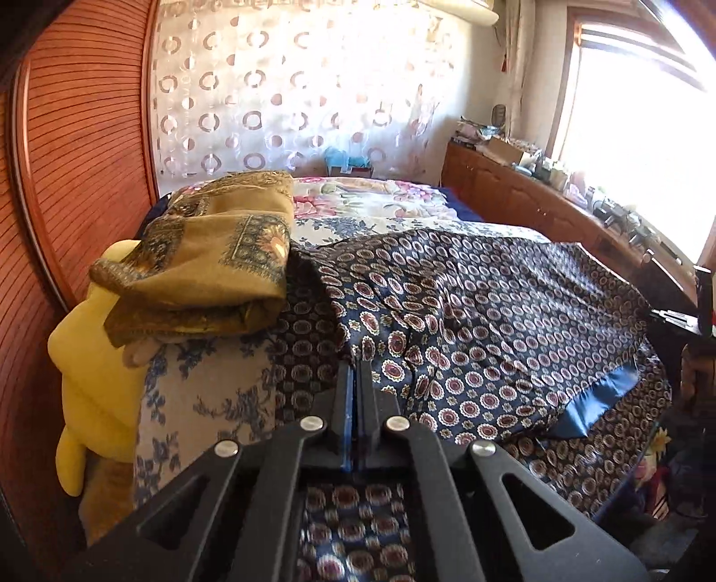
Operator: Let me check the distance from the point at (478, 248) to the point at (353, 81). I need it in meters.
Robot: Approximately 1.861 meters
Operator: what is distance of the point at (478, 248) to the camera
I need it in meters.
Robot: Approximately 0.309 meters
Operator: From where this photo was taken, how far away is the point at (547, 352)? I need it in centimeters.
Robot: Approximately 21.0 centimeters
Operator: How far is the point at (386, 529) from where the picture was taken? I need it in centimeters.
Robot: Approximately 10.9 centimeters
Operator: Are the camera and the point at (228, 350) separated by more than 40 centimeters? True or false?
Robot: False
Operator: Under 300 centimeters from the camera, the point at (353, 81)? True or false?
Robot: True
